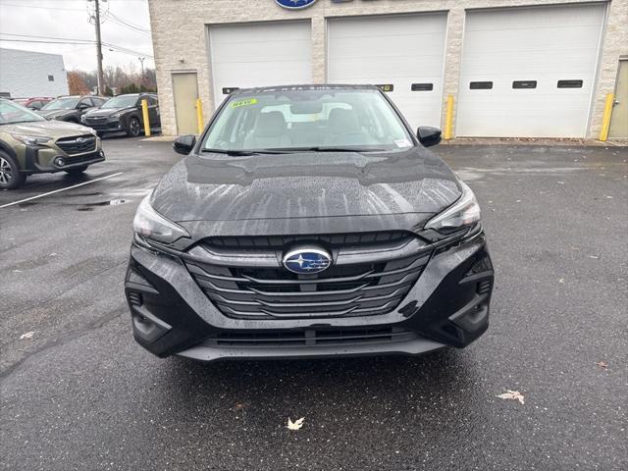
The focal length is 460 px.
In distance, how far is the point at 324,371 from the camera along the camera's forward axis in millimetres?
2607

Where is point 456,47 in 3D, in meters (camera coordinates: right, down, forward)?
(4.35, -5.73, 13.89)

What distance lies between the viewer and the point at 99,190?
8.12 metres

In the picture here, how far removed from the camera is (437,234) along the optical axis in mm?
2121

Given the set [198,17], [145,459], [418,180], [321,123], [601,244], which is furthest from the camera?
[198,17]

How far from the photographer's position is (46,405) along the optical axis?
241 cm

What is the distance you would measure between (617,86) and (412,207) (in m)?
14.7

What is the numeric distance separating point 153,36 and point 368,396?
1689 centimetres

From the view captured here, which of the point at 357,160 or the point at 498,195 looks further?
the point at 498,195

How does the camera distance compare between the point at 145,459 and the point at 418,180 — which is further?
the point at 418,180

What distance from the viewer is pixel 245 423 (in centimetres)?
225

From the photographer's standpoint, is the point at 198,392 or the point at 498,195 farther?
the point at 498,195

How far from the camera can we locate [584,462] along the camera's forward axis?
195 centimetres

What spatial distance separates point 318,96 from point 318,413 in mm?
2550

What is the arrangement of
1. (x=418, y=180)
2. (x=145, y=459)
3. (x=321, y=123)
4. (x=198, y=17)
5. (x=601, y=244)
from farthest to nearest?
1. (x=198, y=17)
2. (x=601, y=244)
3. (x=321, y=123)
4. (x=418, y=180)
5. (x=145, y=459)

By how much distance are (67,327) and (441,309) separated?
8.64ft

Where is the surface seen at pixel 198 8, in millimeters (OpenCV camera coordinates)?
(-3876, -7637, 15328)

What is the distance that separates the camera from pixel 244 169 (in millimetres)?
2758

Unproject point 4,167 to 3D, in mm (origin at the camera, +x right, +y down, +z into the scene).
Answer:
(-5570, -1227, 8203)

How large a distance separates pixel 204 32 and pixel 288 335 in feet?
51.6

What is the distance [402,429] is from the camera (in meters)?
2.18

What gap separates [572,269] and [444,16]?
1229 cm

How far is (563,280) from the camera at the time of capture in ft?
12.6
